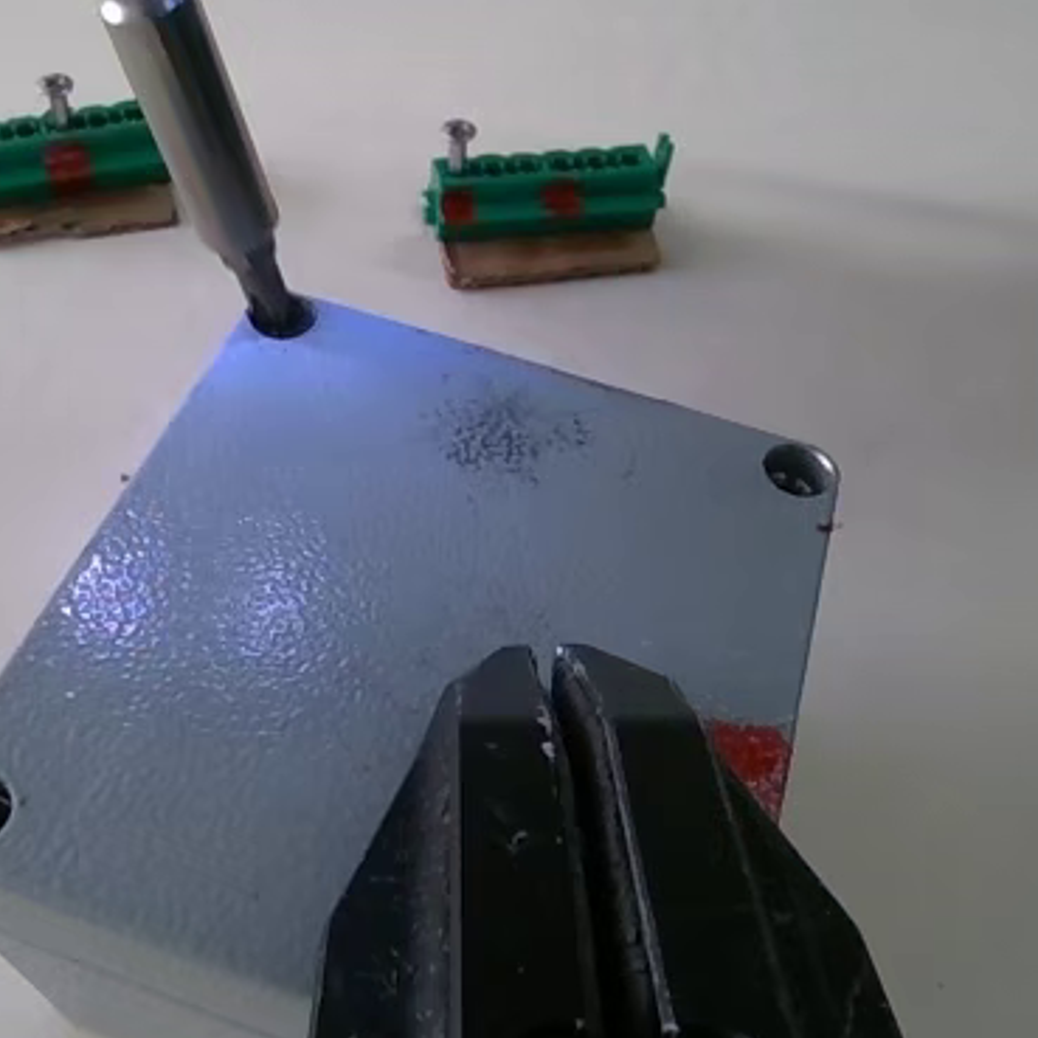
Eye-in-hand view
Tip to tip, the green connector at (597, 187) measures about 1.8 inches.
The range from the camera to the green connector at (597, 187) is 8.5 inches.
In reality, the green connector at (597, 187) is 0.6 inches wide.
